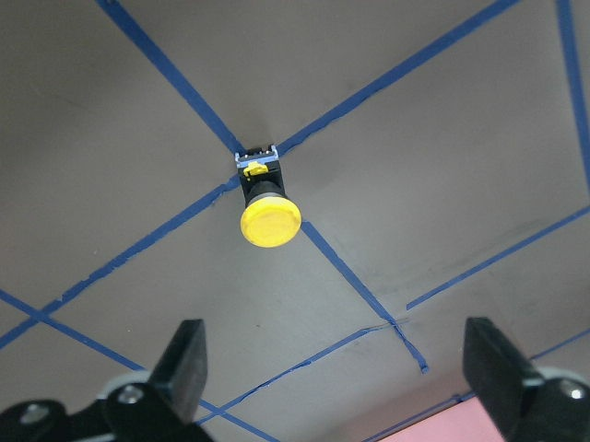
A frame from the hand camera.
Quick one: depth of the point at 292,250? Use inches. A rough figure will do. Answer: 15 inches, roughly.
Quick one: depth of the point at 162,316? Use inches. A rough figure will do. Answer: 16 inches, roughly.
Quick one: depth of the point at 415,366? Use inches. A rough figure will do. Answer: 21 inches, roughly.
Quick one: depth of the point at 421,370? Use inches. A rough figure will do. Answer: 22 inches, roughly.
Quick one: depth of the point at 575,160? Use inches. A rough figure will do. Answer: 15 inches, roughly.
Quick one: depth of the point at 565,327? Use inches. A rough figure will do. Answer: 22 inches, roughly.
